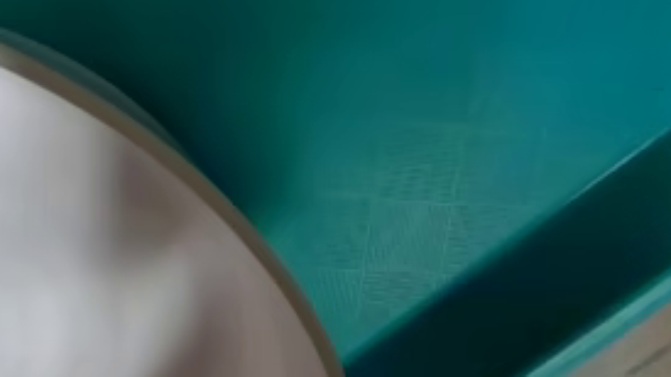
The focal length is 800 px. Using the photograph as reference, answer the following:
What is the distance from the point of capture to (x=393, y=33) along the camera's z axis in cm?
11.5

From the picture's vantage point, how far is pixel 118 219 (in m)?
0.11

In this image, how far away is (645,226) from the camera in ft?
0.40

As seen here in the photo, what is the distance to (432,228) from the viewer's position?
128mm

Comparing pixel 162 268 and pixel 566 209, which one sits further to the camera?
pixel 566 209

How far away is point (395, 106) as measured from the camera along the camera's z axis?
0.12 meters

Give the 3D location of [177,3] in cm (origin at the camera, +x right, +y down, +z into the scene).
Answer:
(-2.2, -2.6, 11.0)

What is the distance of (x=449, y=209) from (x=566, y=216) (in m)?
0.02

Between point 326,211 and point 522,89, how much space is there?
1.38 inches

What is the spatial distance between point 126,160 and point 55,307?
0.082 ft

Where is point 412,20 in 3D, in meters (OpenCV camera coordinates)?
(0.011, -0.024, 0.115)

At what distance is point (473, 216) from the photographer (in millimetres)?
128

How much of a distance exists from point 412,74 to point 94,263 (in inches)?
2.09

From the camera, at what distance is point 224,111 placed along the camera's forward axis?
0.382ft

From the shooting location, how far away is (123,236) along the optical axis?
10.8 centimetres

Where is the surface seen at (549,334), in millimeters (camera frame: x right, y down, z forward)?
(32, 22, 121)

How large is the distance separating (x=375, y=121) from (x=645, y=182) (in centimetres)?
4.3

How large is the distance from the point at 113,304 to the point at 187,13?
4.2 cm

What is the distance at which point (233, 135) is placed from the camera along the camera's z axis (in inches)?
4.64
